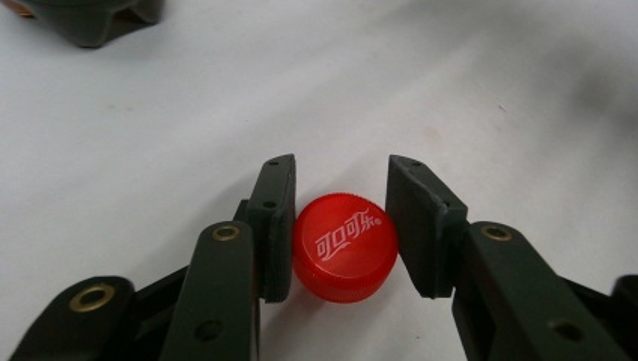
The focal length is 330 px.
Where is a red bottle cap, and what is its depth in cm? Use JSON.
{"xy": [345, 247], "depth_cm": 8.7}
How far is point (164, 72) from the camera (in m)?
0.13
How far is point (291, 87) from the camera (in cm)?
14.0
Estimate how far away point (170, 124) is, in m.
0.12
